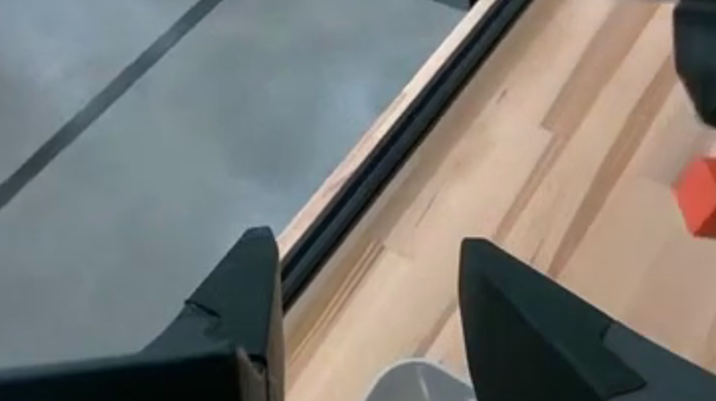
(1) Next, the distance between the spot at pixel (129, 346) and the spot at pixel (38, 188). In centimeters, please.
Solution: 60.1 cm
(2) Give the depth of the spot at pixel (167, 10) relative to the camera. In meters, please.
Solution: 2.074 m
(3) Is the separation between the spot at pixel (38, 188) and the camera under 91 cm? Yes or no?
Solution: no
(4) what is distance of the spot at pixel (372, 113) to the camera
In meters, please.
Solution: 1.660 m
